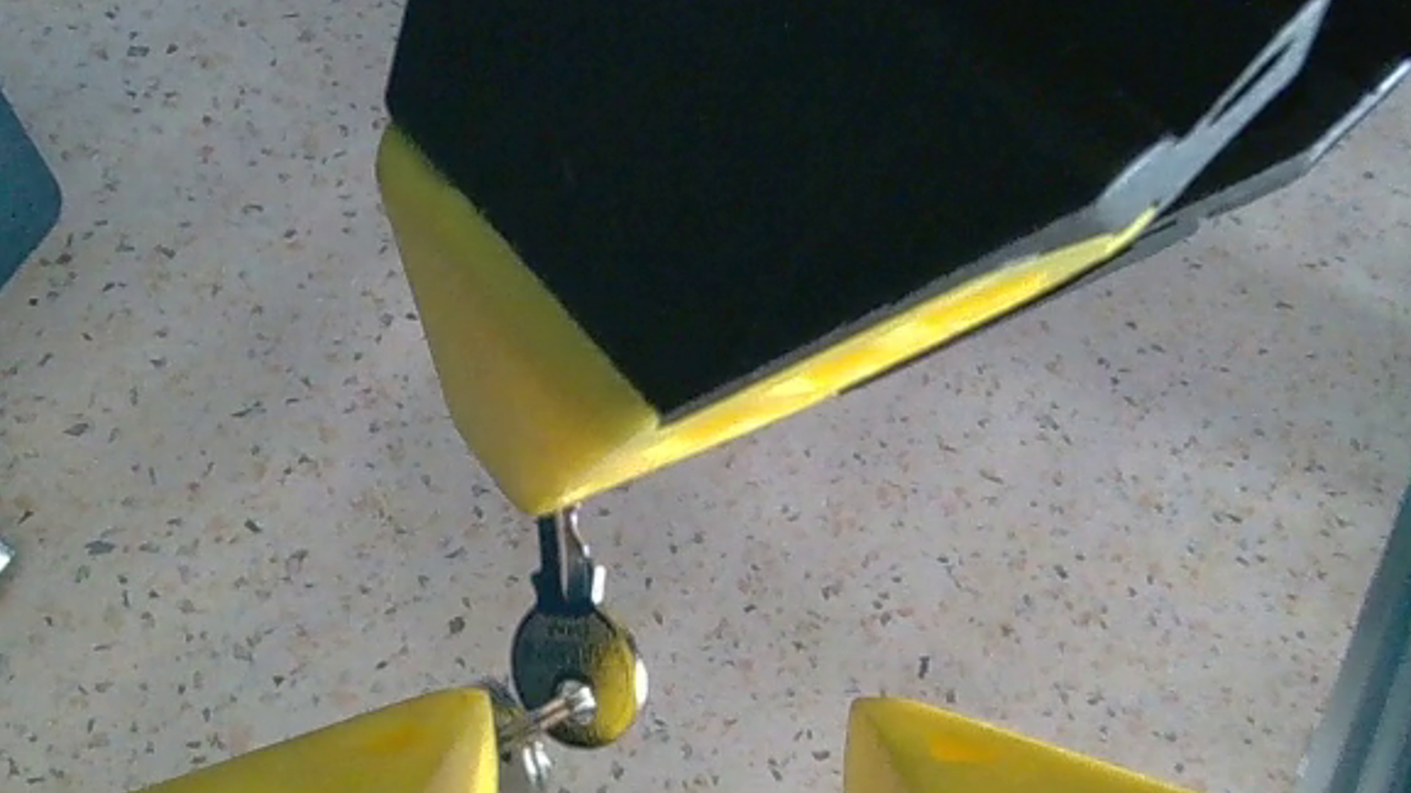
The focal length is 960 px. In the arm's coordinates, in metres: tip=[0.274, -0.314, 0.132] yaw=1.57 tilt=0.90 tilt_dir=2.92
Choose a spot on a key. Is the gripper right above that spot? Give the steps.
Key: pixel (575, 657)
Where the gripper would land: (530, 769)
Error right in the image ≈ -0.008 m, after correcting for the viewing angle (in raw pixels, the point is right of the landing spot)
Error up in the image ≈ 0.009 m
Image right, in the arm's axes = (cos(yaw), sin(yaw)) = (cos(1.57), sin(1.57)) = (0.001, 1.000)
Image up, in the arm's axes = (-sin(yaw), cos(yaw)) = (-1.000, 0.001)
Move = error right × image right + error up × image up = -0.008 × (0.001, 1.000) + 0.009 × (-1.000, 0.001) = (-0.009, -0.008) m
New position = tip + move = (0.274, -0.314) + (-0.009, -0.008) = (0.265, -0.322) m
Length of the move = √((-0.009)² + (-0.008)²) = 0.012 m
Lined up (within 0.02 m)? 0.012 < 0.02, so yes
